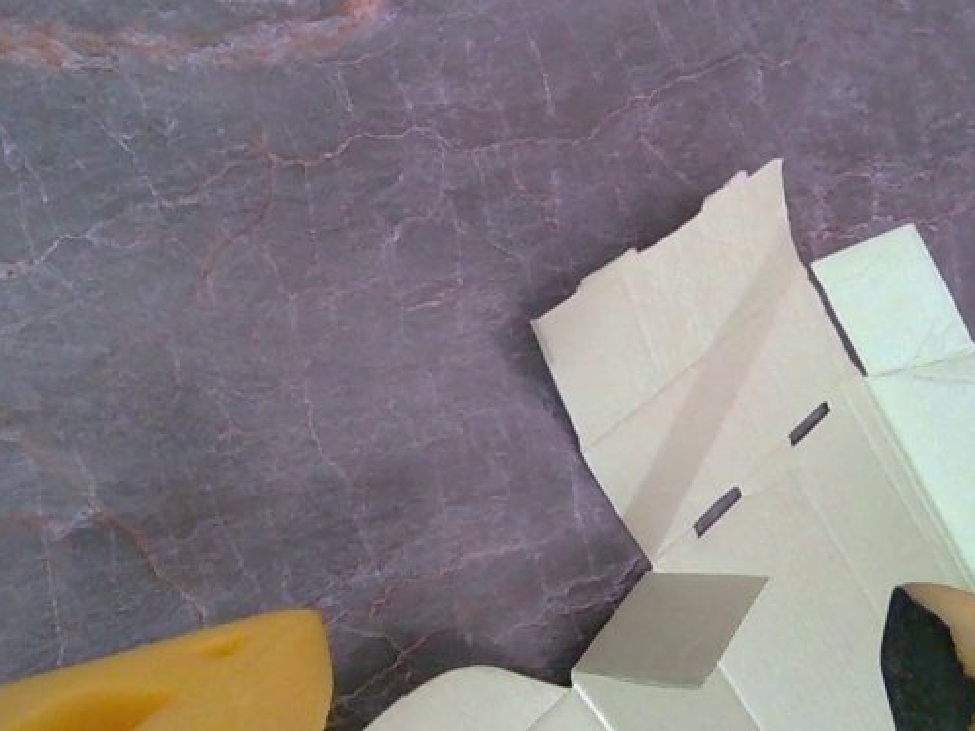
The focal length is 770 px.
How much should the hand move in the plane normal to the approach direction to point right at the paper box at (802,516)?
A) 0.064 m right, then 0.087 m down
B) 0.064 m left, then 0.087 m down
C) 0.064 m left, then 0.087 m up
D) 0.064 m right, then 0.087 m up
A)

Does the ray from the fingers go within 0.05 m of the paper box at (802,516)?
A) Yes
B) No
B)

